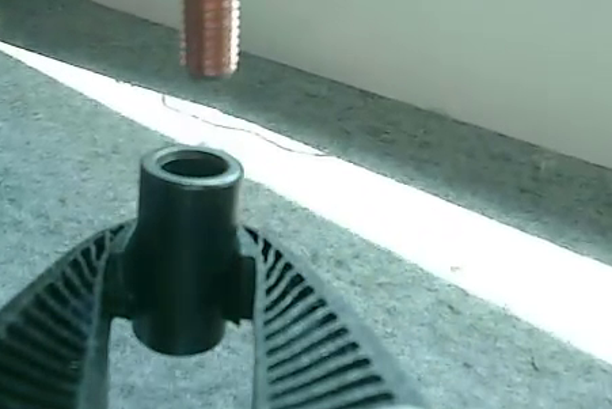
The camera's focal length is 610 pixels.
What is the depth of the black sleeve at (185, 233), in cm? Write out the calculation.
Physical span: about 3.9 cm
Endpoints: (185, 146), (185, 355)
Span in the image = 355 - 146 = 209 px
Distance from the camera = focal length * physical span / span in the image = 610 * 3.9 / 209 = 11.4 cm
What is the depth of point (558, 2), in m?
0.42
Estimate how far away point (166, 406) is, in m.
0.25
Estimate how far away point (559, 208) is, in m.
0.39
